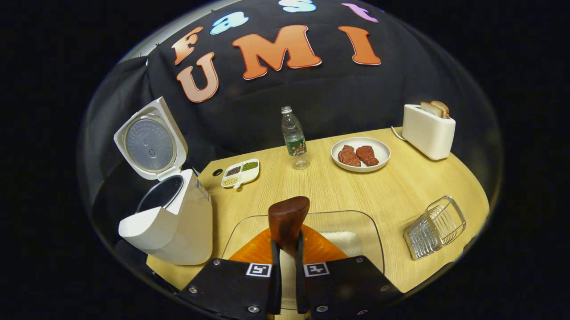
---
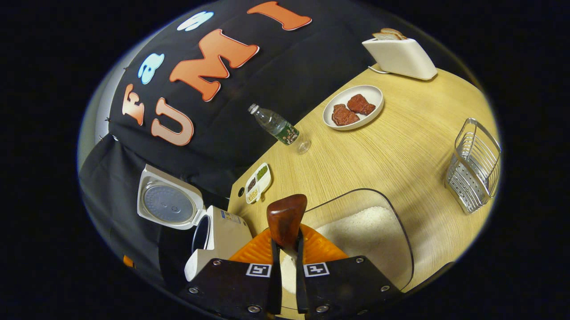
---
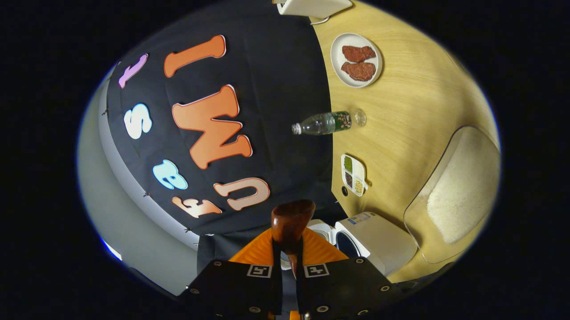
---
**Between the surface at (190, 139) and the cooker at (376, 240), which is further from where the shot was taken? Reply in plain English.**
When the cooker at (376, 240) and the surface at (190, 139) are compared by camera distance, the farther is the surface at (190, 139).

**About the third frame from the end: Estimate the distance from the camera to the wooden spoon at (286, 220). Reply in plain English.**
The camera sees the wooden spoon at (286, 220) at a depth of 9.0 centimeters.

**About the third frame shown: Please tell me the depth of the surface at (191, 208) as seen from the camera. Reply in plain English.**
In camera coordinates, the surface at (191, 208) has a depth of 85.0 centimeters.

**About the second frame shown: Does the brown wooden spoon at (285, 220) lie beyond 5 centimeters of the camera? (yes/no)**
yes

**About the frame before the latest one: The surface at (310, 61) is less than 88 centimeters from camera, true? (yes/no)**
yes

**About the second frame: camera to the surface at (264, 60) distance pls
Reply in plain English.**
The estimated depth of the surface at (264, 60) from the camera is 43.5 centimeters.

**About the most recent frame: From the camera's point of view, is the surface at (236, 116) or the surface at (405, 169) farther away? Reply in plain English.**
Comparing the surface at (236, 116) and the surface at (405, 169), the more distant object is the surface at (236, 116).

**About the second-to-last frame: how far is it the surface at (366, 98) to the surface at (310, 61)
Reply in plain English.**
The distance of the surface at (366, 98) from the surface at (310, 61) is about 31.3 centimeters.

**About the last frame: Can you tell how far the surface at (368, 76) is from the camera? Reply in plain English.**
Judging by eye, the surface at (368, 76) is 25.1 centimeters from the camera.

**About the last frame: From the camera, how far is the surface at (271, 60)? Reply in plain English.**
In camera coordinates, the surface at (271, 60) has a depth of 42.6 centimeters.

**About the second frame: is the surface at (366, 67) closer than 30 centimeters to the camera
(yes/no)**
no

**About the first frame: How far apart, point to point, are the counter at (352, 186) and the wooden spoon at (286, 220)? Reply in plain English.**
Measured point to point, the counter at (352, 186) and the wooden spoon at (286, 220) are 31.1 centimeters apart.

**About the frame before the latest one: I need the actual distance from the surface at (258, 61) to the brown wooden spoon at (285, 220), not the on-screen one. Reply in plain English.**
The surface at (258, 61) and the brown wooden spoon at (285, 220) sit about 63.3 centimeters from each other.

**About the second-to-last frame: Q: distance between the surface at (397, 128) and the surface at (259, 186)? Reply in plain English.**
From the surface at (397, 128) to the surface at (259, 186) it is 49.6 centimeters.

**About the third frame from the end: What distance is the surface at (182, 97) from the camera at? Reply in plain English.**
Along the camera's viewing axis, the surface at (182, 97) is 63.1 centimeters out.

